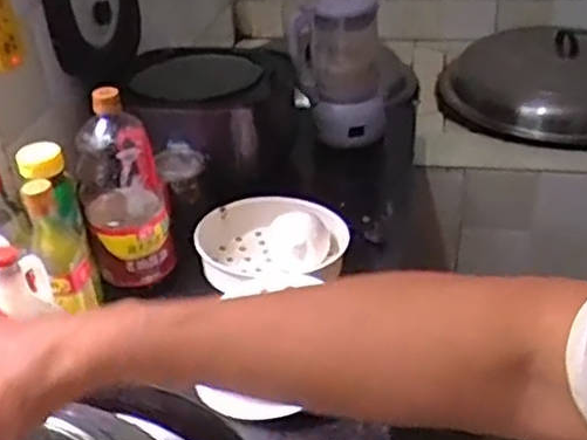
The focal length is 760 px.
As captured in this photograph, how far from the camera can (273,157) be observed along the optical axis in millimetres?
1438

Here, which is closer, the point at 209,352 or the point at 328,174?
the point at 209,352

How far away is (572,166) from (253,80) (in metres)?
0.626

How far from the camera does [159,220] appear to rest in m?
1.030

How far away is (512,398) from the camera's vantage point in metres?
0.357

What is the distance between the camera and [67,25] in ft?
3.651

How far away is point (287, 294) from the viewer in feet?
1.263

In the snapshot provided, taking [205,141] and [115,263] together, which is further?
[205,141]

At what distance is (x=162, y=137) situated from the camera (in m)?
1.176

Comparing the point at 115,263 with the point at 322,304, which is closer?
the point at 322,304

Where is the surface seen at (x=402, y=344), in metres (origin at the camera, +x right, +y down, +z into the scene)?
(0.053, 0.060, 0.364)

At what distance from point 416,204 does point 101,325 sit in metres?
1.188

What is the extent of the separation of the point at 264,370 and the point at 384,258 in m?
0.824

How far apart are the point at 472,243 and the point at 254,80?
1.873ft

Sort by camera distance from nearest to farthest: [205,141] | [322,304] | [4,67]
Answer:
[322,304]
[4,67]
[205,141]

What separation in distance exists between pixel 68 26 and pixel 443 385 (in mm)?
921

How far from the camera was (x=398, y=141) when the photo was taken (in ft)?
4.783

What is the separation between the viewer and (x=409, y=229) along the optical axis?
1.534m

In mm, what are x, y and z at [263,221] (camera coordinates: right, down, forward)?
(-45, 3, 1137)

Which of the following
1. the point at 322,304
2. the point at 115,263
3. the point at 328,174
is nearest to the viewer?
the point at 322,304

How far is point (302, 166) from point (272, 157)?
6.3 centimetres

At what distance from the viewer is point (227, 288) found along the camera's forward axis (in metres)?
1.036

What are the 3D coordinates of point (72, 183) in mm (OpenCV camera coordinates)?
(-281, -47, 975)
